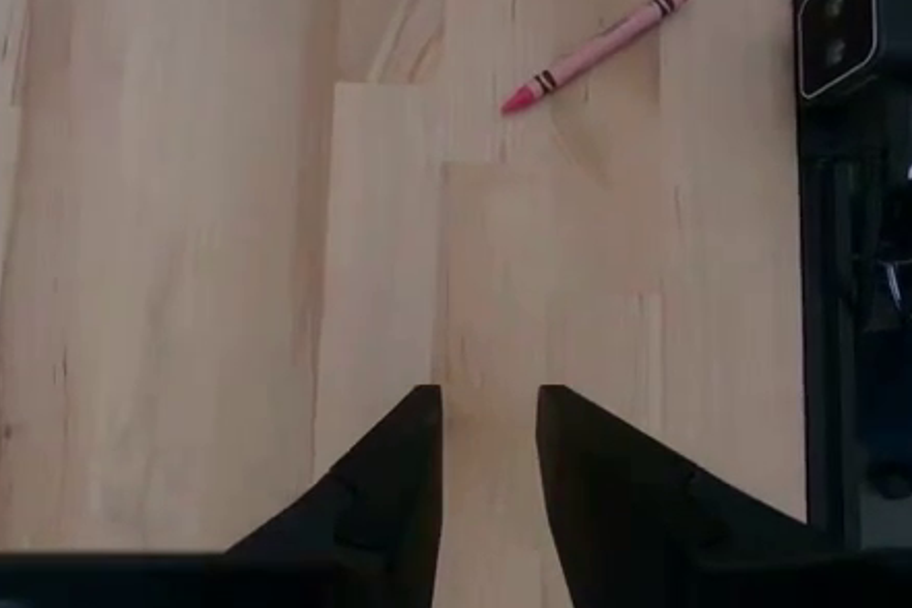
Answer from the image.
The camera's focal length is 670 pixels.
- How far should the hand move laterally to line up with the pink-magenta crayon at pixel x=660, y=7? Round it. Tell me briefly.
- Looks like 3 in right.
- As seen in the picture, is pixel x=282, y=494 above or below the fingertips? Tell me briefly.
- In the picture, pixel x=282, y=494 is below the fingertips.
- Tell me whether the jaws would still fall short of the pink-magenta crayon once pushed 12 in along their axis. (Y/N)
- N
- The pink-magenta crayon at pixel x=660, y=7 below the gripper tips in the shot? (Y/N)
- N.
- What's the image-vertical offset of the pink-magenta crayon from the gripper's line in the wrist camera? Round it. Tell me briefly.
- Moving 3 in up aligns it.
